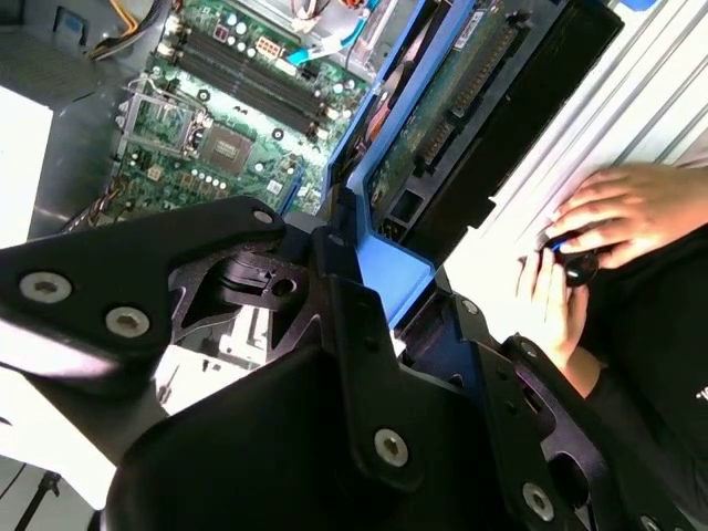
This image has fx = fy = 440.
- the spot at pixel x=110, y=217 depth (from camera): 44.7 cm
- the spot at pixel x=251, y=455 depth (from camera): 6.2 cm
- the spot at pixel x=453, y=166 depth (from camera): 12.1 cm
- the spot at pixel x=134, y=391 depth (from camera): 6.7 cm
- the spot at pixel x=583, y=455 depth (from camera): 9.5 cm
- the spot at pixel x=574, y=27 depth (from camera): 10.2 cm
